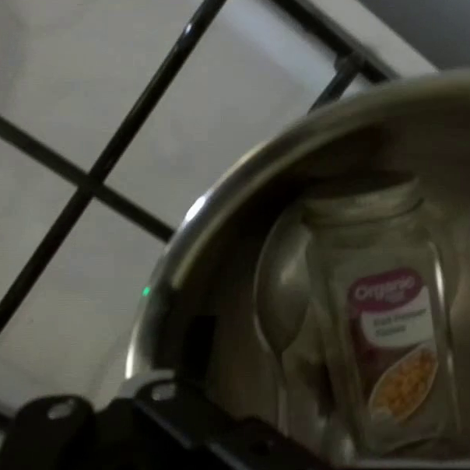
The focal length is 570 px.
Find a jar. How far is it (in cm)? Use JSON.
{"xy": [373, 261], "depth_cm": 17.3}
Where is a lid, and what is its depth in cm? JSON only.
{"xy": [380, 194], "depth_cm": 16.6}
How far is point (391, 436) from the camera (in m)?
0.19
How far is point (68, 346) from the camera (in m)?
0.27
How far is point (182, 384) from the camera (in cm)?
11.7
